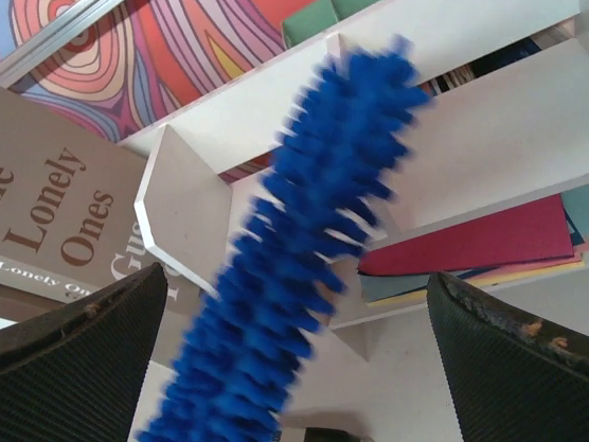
1. What's the z-distance of the point at <150, 148> from the camera, in mm?
440
2. From this vantage point, how far off is the point at <218, 41>, in mm?
673
3. the camera and the point at <387, 208> less than 530 millimeters apart?
Yes.
4. Depth difference? the point at <524, 287> vs. the point at <354, 59>. In mm, please.
288
